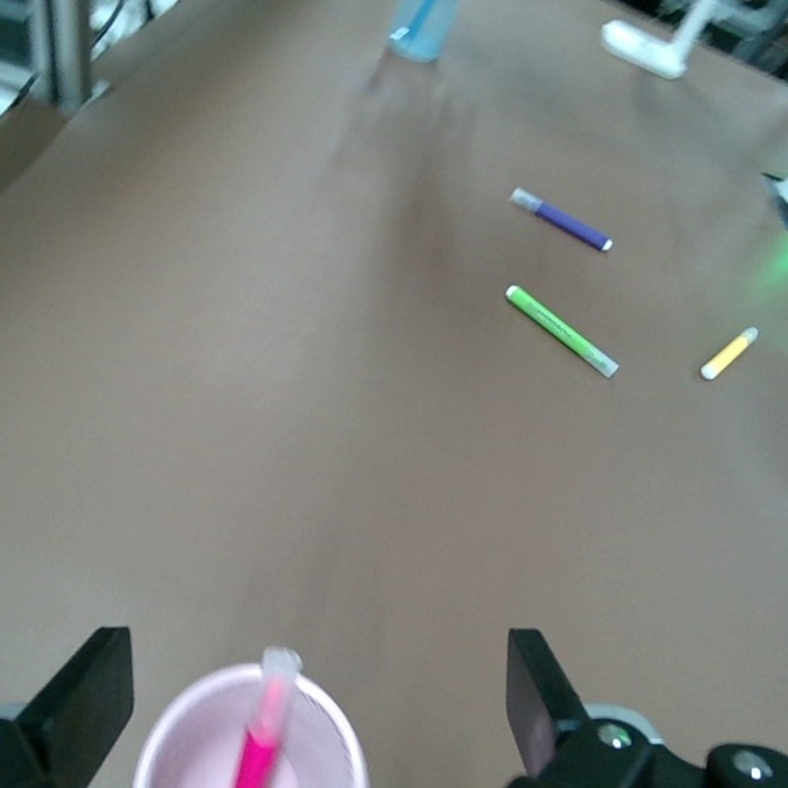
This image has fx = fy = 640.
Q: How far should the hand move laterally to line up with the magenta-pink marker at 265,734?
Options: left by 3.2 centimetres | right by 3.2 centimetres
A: left by 3.2 centimetres
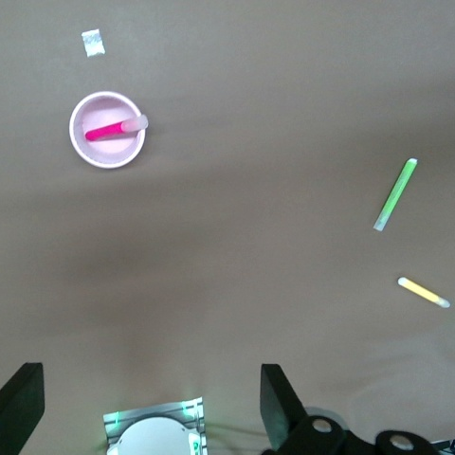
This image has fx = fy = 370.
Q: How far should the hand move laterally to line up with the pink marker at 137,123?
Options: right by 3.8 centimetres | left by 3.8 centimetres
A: left by 3.8 centimetres
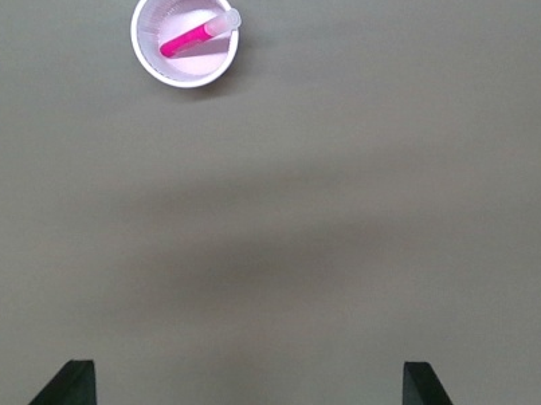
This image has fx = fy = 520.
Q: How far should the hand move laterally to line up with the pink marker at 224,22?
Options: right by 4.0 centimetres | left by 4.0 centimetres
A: left by 4.0 centimetres
